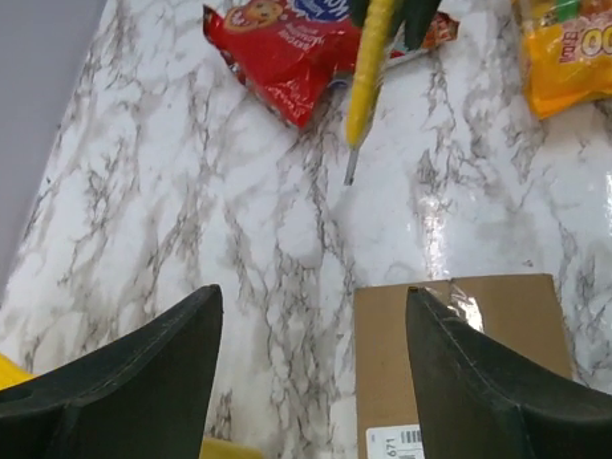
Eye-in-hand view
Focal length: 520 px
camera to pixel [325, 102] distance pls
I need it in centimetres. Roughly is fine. The camera is 59cm from pixel [325, 102].
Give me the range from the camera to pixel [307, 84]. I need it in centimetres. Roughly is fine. Pixel [307, 84] sits about 54cm away.
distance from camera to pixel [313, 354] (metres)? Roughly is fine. The depth is 0.49m.
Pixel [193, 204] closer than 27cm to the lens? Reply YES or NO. NO.
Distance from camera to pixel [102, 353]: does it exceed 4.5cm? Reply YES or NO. YES.
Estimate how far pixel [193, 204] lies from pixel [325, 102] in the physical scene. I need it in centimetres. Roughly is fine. Around 19cm, point to point.
